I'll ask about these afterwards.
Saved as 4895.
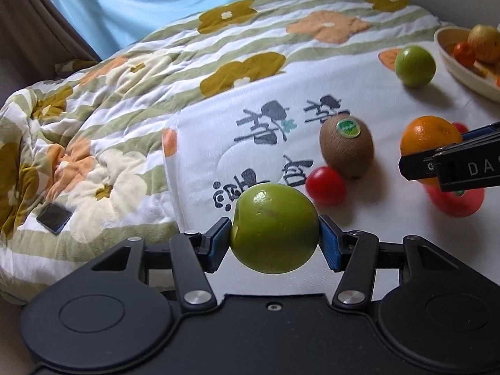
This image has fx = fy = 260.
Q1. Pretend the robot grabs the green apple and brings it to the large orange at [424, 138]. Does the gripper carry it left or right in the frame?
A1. right

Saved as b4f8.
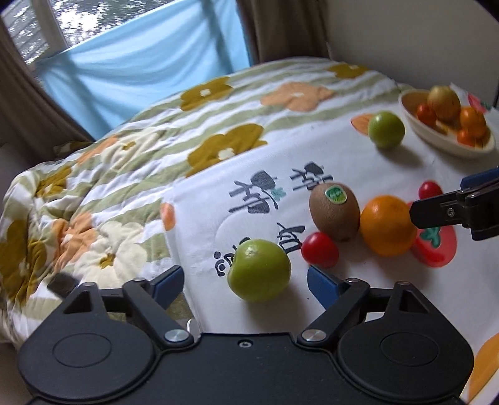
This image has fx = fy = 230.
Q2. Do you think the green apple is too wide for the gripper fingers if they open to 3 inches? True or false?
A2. false

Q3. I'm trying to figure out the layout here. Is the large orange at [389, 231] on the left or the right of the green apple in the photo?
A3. right

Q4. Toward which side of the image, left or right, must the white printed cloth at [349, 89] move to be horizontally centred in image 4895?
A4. left

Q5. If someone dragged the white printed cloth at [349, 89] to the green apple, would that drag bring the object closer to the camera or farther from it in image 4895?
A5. closer

